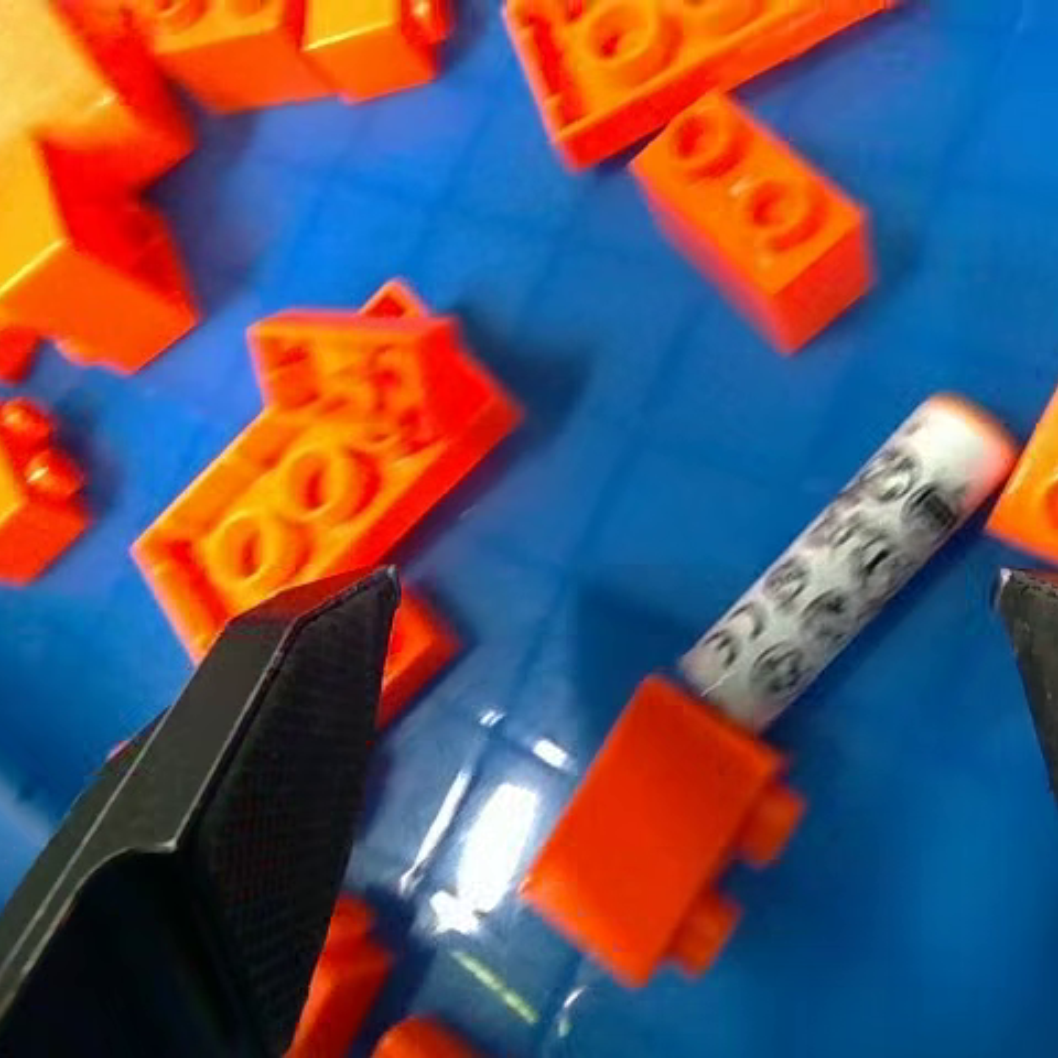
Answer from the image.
Length of the battery at (845, 563)? Round it. Don't use digits.

two inches

How far off is the battery at (845, 563) from whoever took this picture? Round it. Don't use digits.

four inches

